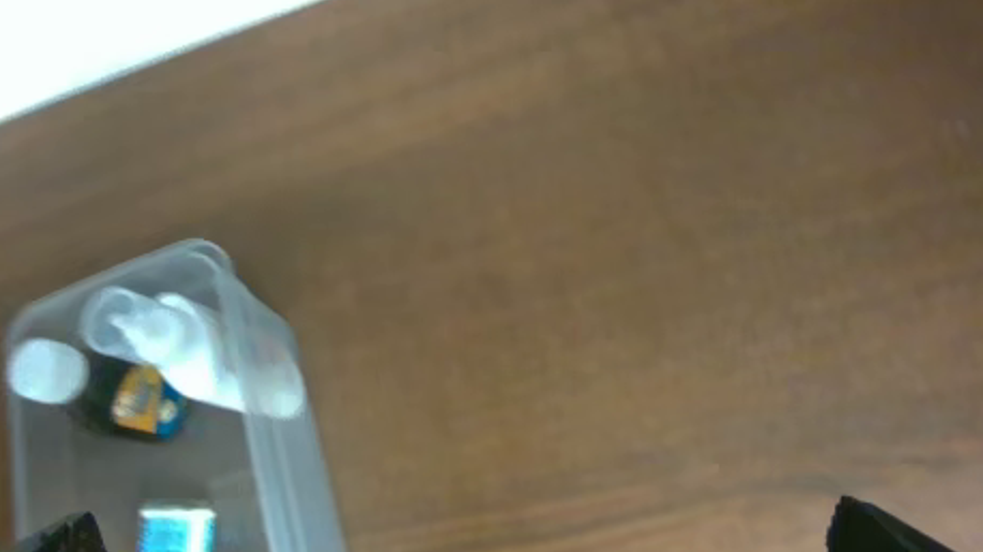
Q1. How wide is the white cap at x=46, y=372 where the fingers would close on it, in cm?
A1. ~3.8 cm.

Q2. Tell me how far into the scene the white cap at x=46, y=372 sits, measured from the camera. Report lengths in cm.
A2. ~34.3 cm.

